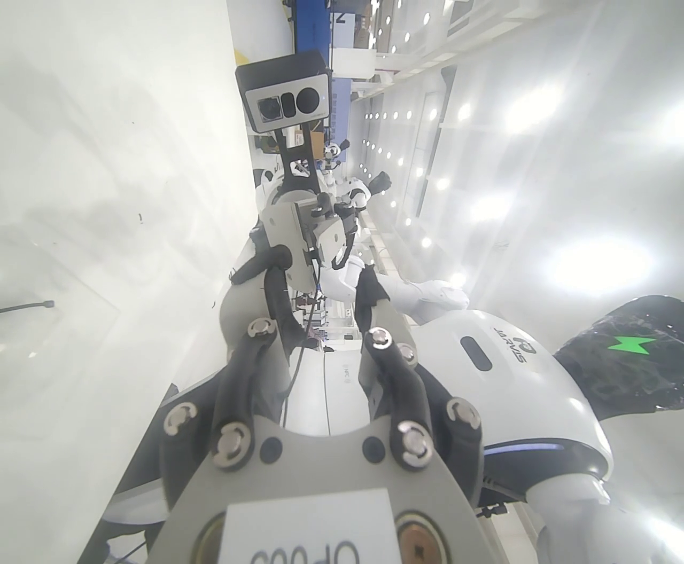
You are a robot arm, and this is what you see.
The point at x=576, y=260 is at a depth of 327 cm.
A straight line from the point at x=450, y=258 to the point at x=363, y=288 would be 580 cm long.
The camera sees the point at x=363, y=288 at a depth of 12 cm.
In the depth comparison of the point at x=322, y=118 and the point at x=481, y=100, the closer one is the point at x=322, y=118.
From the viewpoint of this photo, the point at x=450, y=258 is 525 cm away.
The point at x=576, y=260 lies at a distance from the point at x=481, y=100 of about 330 cm.
